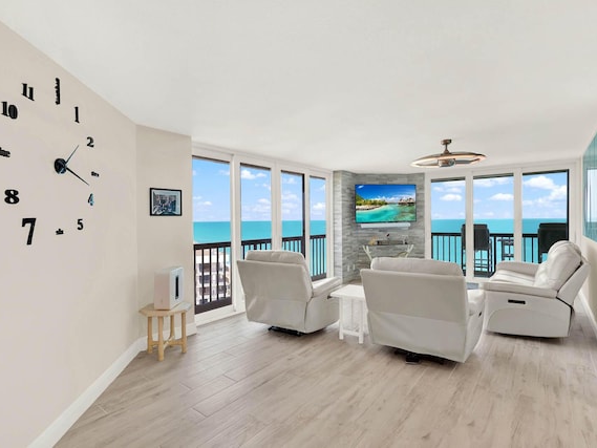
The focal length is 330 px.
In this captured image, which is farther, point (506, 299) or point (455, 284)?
point (506, 299)

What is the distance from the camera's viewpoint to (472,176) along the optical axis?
6697 mm

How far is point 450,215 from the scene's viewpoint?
281 inches

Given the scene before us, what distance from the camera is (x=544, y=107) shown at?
3.06 meters

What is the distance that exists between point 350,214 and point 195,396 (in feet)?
17.1

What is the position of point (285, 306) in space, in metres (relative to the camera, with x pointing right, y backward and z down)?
(-0.14, -3.78, 0.94)

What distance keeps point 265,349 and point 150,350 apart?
119cm

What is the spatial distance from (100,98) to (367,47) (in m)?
2.21

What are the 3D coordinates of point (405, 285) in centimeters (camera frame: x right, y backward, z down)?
(95, -294, 55)

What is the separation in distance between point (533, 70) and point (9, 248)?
11.1 feet

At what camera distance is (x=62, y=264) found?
7.27 feet

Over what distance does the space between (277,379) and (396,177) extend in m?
5.70

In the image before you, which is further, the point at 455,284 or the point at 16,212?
the point at 455,284

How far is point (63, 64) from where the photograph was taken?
2.18 meters

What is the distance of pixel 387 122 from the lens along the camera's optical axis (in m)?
3.46

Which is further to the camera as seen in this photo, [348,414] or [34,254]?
[348,414]

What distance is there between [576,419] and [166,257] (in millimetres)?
3777

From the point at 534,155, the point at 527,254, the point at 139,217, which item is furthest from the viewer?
the point at 527,254

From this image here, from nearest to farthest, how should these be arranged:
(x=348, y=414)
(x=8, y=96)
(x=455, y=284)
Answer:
1. (x=8, y=96)
2. (x=348, y=414)
3. (x=455, y=284)

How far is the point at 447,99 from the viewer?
110 inches

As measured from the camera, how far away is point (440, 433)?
207 centimetres

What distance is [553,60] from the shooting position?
212cm

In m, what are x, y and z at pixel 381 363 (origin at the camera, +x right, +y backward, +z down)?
(0.77, -3.09, 1.30)
